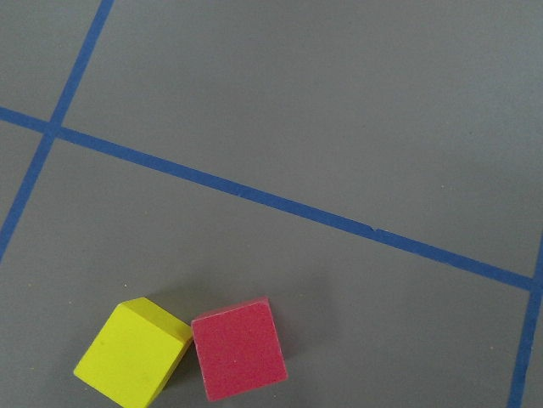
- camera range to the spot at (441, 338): 24.2 centimeters.
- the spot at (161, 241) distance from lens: 24.5 centimeters.
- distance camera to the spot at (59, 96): 25.9 centimeters.
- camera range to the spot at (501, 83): 27.2 centimeters.
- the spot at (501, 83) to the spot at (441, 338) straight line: 17.8 centimeters.
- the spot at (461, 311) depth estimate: 24.6 centimeters.
